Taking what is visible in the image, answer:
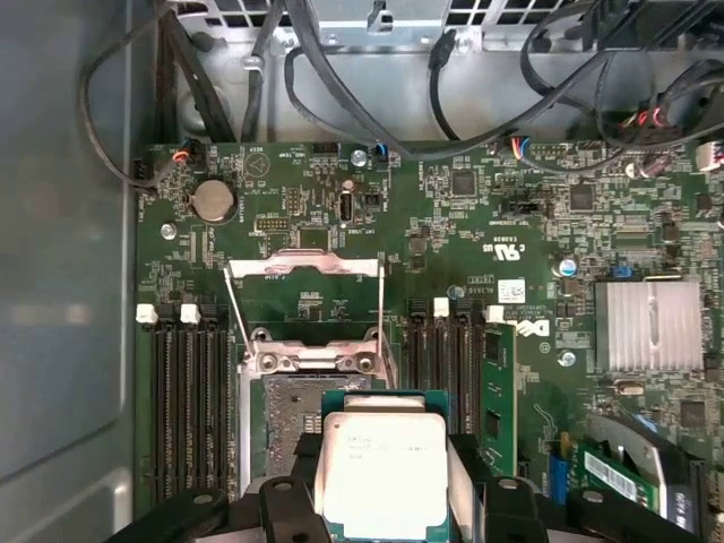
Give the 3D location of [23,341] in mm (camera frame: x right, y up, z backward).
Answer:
(-114, -22, -151)

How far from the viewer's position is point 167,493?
0.215 metres

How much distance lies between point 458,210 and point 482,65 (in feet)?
0.271

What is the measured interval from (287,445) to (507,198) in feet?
0.523

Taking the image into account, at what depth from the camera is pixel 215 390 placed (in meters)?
0.214

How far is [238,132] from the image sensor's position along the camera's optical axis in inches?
9.43

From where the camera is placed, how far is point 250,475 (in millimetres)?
214

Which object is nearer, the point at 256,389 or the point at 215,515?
the point at 215,515

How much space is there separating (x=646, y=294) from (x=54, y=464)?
258 mm

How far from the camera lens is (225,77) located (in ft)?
0.791

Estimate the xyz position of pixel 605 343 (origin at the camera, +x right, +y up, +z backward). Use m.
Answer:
(0.115, -0.031, -0.208)

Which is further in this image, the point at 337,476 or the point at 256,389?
the point at 256,389

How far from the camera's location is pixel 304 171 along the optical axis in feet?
0.728

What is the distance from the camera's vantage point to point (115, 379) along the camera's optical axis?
207mm

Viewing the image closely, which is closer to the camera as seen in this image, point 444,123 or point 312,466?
point 312,466

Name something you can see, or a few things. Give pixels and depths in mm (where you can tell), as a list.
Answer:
- silver heatsink (646, 327): 206 mm
- cpu cover (303, 260)

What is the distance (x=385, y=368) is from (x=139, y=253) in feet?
0.435

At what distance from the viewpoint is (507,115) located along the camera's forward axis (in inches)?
9.21
